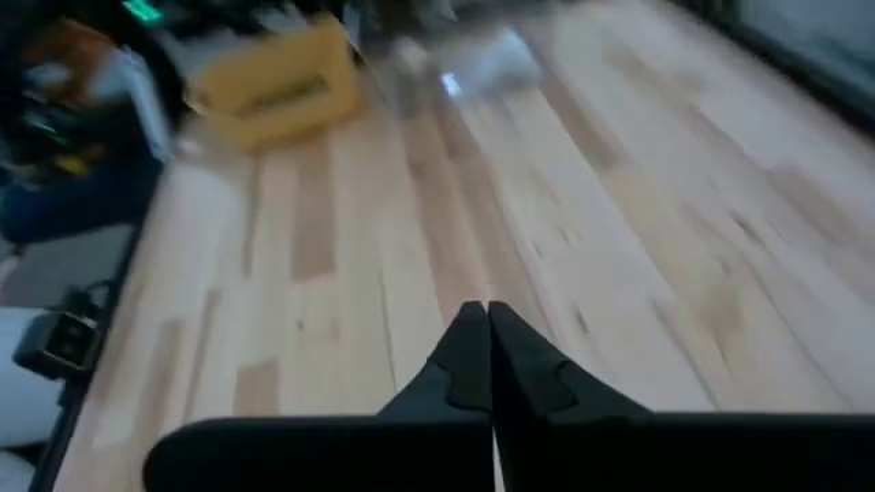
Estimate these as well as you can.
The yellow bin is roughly 0.196 meters across.
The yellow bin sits 0.642 meters from the camera.
